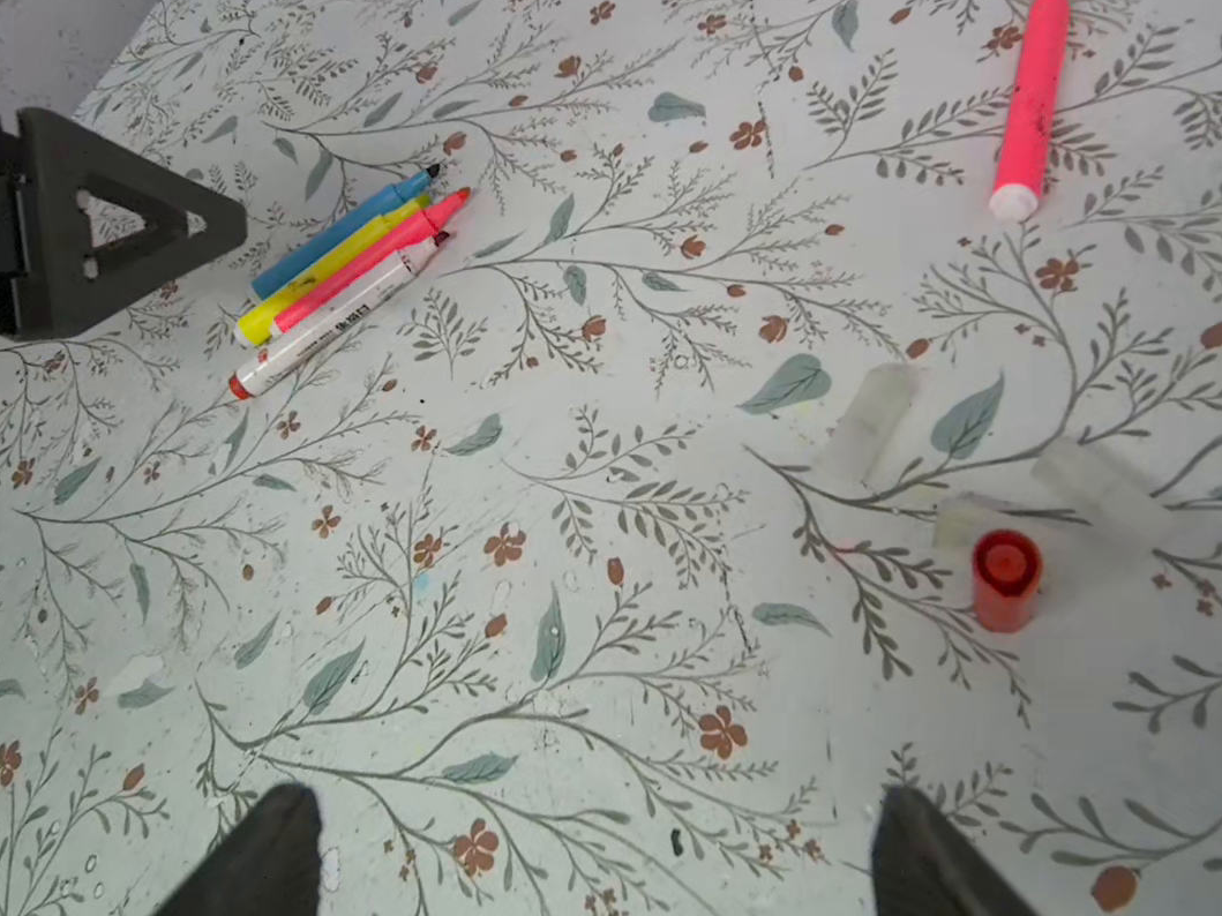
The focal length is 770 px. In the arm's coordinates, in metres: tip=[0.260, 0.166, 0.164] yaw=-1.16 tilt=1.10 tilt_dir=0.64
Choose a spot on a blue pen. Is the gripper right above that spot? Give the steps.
Blue pen: pixel (409, 189)
Spot straight below the gripper: (818, 887)
Offset right in the picture ≈ -0.164 m
Offset up in the picture ≈ 0.304 m
Picture right, in the arm's axes = (cos(yaw), sin(yaw)) = (cos(-1.16), sin(-1.16)) = (0.399, -0.917)
Picture up, in the arm's axes = (-sin(yaw), cos(yaw)) = (0.917, 0.399)
Move = offset right · picture right + offset up · picture up = -0.164 · (0.399, -0.917) + 0.304 · (0.917, 0.399) = (0.213, 0.272) m
New position = tip + move = (0.260, 0.166) + (0.213, 0.272) = (0.473, 0.438) m
Distance to move = √(0.213² + 0.272²) = 0.345 m
Lined up (within 0.02 m)? 0.345 ≥ 0.02, so no
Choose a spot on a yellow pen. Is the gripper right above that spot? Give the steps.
Yellow pen: pixel (254, 324)
Spot straight below the gripper: (818, 887)
Offset right in the picture ≈ -0.250 m
Offset up in the picture ≈ 0.243 m
Picture right, in the arm's axes = (cos(yaw), sin(yaw)) = (cos(-1.16), sin(-1.16)) = (0.399, -0.917)
Picture up, in the arm's axes = (-sin(yaw), cos(yaw)) = (0.917, 0.399)
Move = offset right · picture right + offset up · picture up = -0.250 · (0.399, -0.917) + 0.243 · (0.917, 0.399) = (0.123, 0.326) m
New position = tip + move = (0.260, 0.166) + (0.123, 0.326) = (0.383, 0.492) m
Distance to move = √(0.123² + 0.326²) = 0.348 m
Lined up (within 0.02 m)? 0.348 ≥ 0.02, so no
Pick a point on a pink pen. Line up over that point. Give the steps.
Pink pen: pixel (1024, 151)
Spot straight below the gripper: (818, 887)
Offset right in the picture ≈ 0.110 m
Offset up in the picture ≈ 0.207 m
Picture right, in the arm's axes = (cos(yaw), sin(yaw)) = (cos(-1.16), sin(-1.16)) = (0.399, -0.917)
Picture up, in the arm's axes = (-sin(yaw), cos(yaw)) = (0.917, 0.399)
Move = offset right · picture right + offset up · picture up = 0.110 · (0.399, -0.917) + 0.207 · (0.917, 0.399) = (0.234, -0.018) m
New position = tip + move = (0.260, 0.166) + (0.234, -0.018) = (0.494, 0.148) m
Distance to move = √(0.234² + (-0.018)²) = 0.235 m
Lined up already (within 0.02 m)? 0.235 ≥ 0.02, so no
